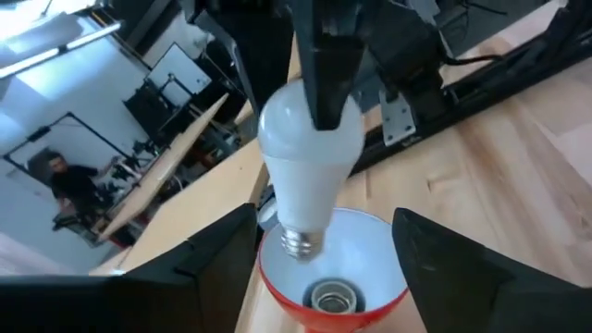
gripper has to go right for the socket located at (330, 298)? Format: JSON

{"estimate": true}

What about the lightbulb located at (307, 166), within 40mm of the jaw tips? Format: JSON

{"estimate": false}

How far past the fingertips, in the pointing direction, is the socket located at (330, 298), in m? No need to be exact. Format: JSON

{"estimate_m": 0.13}

